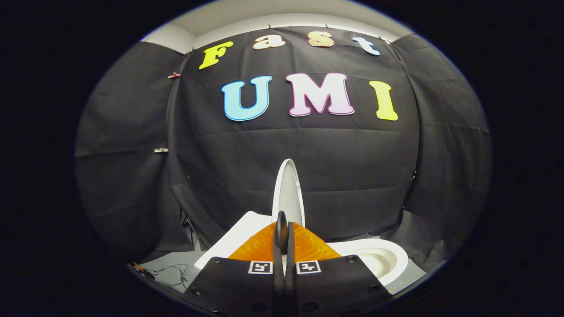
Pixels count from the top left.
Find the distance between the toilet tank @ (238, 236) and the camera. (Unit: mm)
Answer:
321
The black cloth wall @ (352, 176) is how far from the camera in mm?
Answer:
711
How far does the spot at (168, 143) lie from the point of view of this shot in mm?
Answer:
782
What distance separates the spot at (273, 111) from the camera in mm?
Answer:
716
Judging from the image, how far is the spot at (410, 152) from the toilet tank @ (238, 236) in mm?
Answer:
1015
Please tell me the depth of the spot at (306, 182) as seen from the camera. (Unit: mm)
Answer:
740
